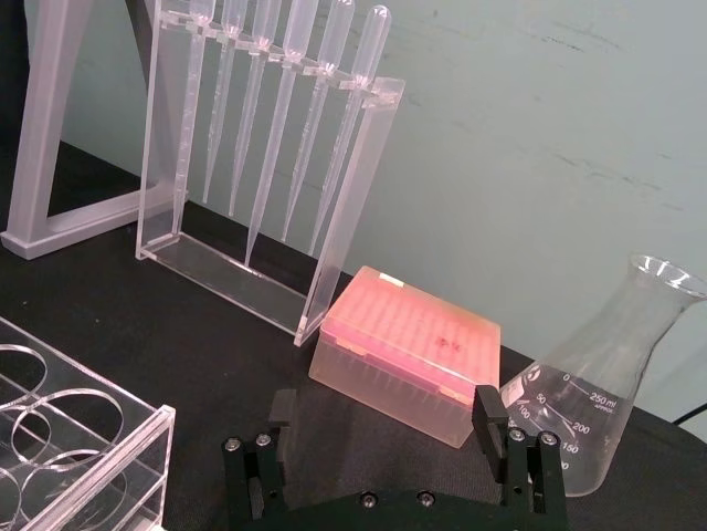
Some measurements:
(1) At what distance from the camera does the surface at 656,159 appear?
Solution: 21.1 in
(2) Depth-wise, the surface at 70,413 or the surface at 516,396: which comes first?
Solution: The surface at 70,413
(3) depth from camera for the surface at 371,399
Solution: 11.5 in
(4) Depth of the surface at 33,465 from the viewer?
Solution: 8.0 in
